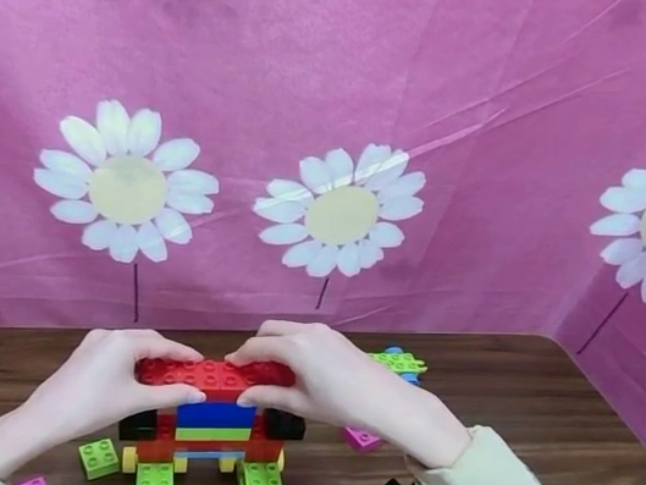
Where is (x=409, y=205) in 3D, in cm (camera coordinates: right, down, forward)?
(8.9, -4.2, 64.4)

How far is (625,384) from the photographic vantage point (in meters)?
0.729

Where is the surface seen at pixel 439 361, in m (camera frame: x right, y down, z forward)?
(0.150, 0.175, 0.764)

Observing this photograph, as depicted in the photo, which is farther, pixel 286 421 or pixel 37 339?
pixel 37 339

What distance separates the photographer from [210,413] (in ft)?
1.398

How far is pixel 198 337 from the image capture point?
0.729 meters

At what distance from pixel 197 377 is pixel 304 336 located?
96mm

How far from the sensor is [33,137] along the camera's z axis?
19.58 inches

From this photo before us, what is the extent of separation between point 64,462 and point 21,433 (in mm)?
214

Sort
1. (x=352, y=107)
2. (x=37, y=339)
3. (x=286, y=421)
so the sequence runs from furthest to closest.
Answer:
1. (x=37, y=339)
2. (x=352, y=107)
3. (x=286, y=421)

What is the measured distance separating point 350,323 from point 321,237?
176 mm

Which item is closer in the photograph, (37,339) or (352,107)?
(352,107)

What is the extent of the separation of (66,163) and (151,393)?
0.904 ft

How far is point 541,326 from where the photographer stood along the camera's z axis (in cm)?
84.1

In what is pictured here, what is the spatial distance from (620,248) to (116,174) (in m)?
0.599

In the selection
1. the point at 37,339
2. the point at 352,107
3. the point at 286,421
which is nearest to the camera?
the point at 286,421

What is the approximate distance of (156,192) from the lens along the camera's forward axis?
0.568 m

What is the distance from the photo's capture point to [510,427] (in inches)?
26.98

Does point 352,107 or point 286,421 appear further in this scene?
point 352,107

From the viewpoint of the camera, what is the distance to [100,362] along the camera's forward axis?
0.353m

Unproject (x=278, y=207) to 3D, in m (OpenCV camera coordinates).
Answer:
(-0.049, -0.040, 0.605)

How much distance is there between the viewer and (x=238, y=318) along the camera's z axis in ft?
2.317

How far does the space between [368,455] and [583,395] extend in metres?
0.325
